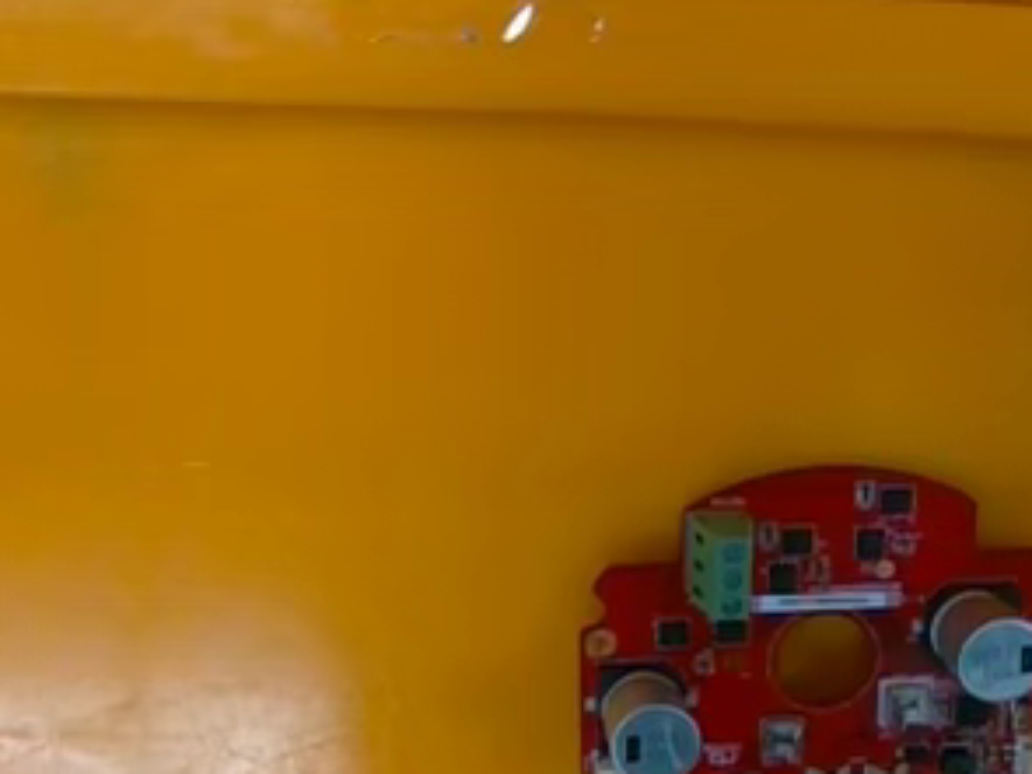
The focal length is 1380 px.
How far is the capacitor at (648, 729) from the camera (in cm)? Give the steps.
Actual span ~ 1.5 cm
Endpoints: (610, 739), (695, 718)
Apparent span = sqrt((695 - 610)**2 + (739 - 718)**2) = 88 px
Depth = focal length * actual span / apparent span = 1380 * 1.5 / 88 = 23.5 cm
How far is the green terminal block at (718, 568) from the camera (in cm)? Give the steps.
Actual span ~ 2.0 cm
Endpoints: (718, 509), (718, 618)
Apparent span = 618 - 509 = 109 px
Depth = focal length * actual span / apparent span = 1380 * 2.0 / 109 = 25.3 cm
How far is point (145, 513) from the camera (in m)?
0.251
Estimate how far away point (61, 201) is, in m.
0.228
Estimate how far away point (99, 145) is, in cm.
22.4
